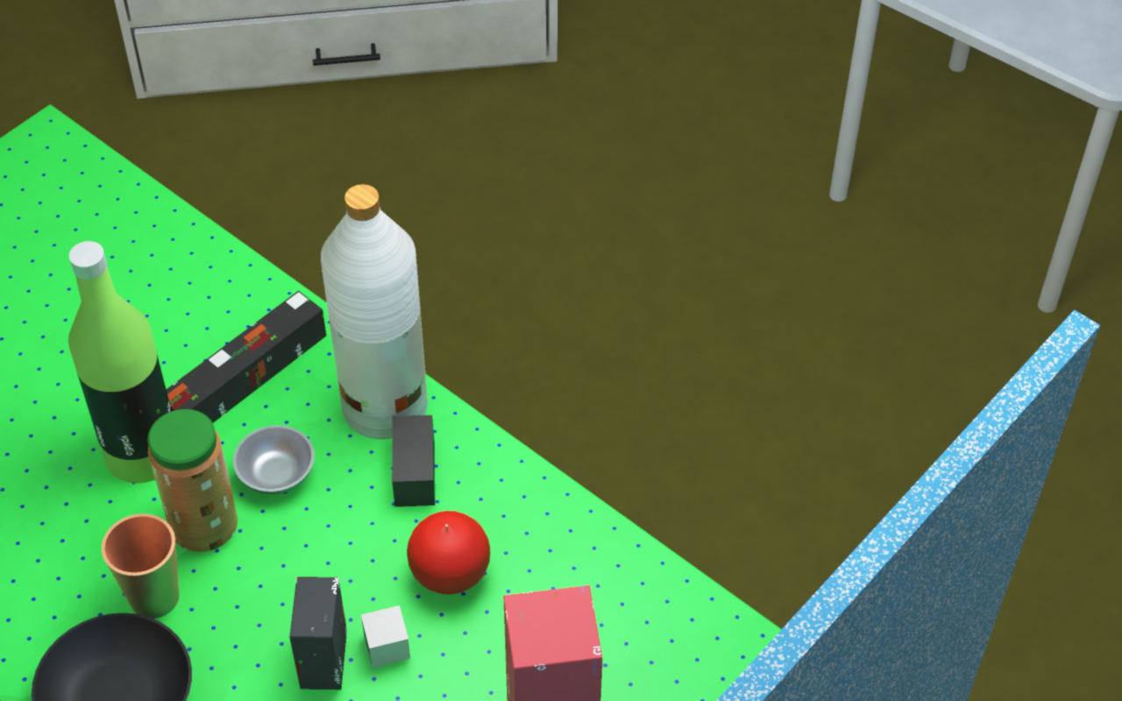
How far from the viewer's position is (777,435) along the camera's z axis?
9.307 feet

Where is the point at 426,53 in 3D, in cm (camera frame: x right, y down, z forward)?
(-22.6, -49.8, 325.5)

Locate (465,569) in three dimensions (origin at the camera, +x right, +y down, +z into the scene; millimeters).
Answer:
(-89, 202, 1795)

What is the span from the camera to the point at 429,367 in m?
2.911

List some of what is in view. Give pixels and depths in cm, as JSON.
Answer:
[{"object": "cube", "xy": [386, 636], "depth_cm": 177.2}, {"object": "cup", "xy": [140, 555], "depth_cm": 182.1}]

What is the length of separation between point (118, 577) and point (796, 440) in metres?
1.307

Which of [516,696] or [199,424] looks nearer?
[516,696]

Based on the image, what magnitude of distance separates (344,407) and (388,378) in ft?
0.307

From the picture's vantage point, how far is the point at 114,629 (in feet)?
5.891

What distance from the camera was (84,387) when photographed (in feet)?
5.958

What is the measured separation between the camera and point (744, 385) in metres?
2.892

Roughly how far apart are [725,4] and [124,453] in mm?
1836

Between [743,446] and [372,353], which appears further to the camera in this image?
[743,446]

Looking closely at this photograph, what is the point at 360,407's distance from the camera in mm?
1919

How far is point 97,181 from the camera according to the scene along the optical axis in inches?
85.51

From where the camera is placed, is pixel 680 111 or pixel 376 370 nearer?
pixel 376 370

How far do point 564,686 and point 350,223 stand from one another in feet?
1.506

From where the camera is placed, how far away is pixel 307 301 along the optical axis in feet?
6.581
